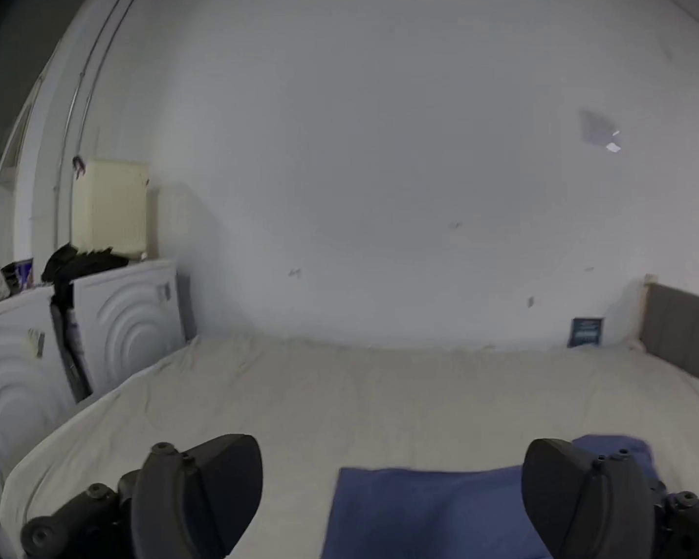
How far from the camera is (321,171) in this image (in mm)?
1090

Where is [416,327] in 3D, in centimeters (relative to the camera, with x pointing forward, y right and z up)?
(108.4, 26.9, -19.3)

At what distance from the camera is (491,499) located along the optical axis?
0.305 meters

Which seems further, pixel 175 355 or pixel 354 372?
pixel 175 355

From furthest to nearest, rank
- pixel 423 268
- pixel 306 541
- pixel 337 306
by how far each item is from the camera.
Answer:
pixel 337 306 → pixel 423 268 → pixel 306 541

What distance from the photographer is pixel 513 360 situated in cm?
82.4

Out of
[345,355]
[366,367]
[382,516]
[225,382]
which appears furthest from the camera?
[345,355]

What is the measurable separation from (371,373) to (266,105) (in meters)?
1.214

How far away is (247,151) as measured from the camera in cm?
116.1

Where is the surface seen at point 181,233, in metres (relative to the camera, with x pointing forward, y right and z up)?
(1.316, -0.893, 0.255)

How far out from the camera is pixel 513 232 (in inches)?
37.13

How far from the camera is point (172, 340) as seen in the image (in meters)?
1.153

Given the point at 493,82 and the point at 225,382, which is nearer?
the point at 225,382

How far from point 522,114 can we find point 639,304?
1.006 m

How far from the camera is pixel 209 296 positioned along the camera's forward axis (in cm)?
131.6

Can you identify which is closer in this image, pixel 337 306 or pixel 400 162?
pixel 400 162

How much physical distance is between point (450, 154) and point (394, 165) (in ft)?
0.734

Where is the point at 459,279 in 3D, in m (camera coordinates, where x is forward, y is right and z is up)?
(1.020, 0.423, 0.004)

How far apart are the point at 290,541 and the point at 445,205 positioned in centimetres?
107.6

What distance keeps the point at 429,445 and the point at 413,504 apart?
0.153 meters

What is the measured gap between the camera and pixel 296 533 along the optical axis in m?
0.287

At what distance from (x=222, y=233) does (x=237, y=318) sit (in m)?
0.411

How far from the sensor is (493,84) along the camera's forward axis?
86.4cm
